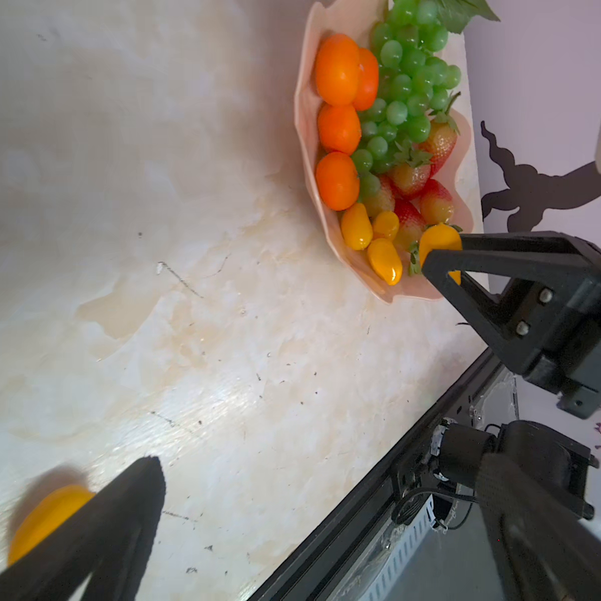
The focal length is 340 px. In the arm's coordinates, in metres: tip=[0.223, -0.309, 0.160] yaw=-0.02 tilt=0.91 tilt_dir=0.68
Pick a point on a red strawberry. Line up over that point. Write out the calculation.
Red strawberry: pixel (434, 199)
Where the gripper would land: (144, 392)
Offset right in the image ≈ 0.236 m
Offset up in the image ≈ 0.145 m
Image right, in the arm's axes = (cos(yaw), sin(yaw)) = (cos(-0.02), sin(-0.02)) = (1.000, -0.020)
Image up, in the arm's axes = (-sin(yaw), cos(yaw)) = (0.020, 1.000)
Move = offset right × image right + offset up × image up = 0.236 × (1.000, -0.020) + 0.145 × (0.020, 1.000) = (0.239, 0.140) m
Goal = tip + move = (0.223, -0.309) + (0.239, 0.140) = (0.462, -0.169) m
Length of the move = √(0.239² + 0.140²) = 0.277 m
Lined up before moving (within 0.02 m)? 0.277 ≥ 0.02, so no
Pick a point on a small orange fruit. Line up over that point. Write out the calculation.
Small orange fruit: pixel (337, 57)
Where the gripper would land: (144, 392)
Offset right in the image ≈ 0.097 m
Offset up in the image ≈ 0.208 m
Image right, in the arm's axes = (cos(yaw), sin(yaw)) = (cos(-0.02), sin(-0.02)) = (1.000, -0.020)
Image up, in the arm's axes = (-sin(yaw), cos(yaw)) = (0.020, 1.000)
Move = offset right × image right + offset up × image up = 0.097 × (1.000, -0.020) + 0.208 × (0.020, 1.000) = (0.101, 0.206) m
Goal = tip + move = (0.223, -0.309) + (0.101, 0.206) = (0.324, -0.103) m
Length of the move = √(0.101² + 0.206²) = 0.229 m
Lined up before moving (within 0.02 m)? 0.229 ≥ 0.02, so no
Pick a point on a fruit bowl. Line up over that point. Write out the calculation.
Fruit bowl: pixel (327, 19)
Where the gripper would land: (144, 392)
Offset right in the image ≈ 0.093 m
Offset up in the image ≈ 0.235 m
Image right, in the arm's axes = (cos(yaw), sin(yaw)) = (cos(-0.02), sin(-0.02)) = (1.000, -0.020)
Image up, in the arm's axes = (-sin(yaw), cos(yaw)) = (0.020, 1.000)
Move = offset right × image right + offset up × image up = 0.093 × (1.000, -0.020) + 0.235 × (0.020, 1.000) = (0.098, 0.233) m
Goal = tip + move = (0.223, -0.309) + (0.098, 0.233) = (0.321, -0.076) m
Length of the move = √(0.098² + 0.233²) = 0.253 m
Lined up before moving (within 0.02 m)? 0.253 ≥ 0.02, so no
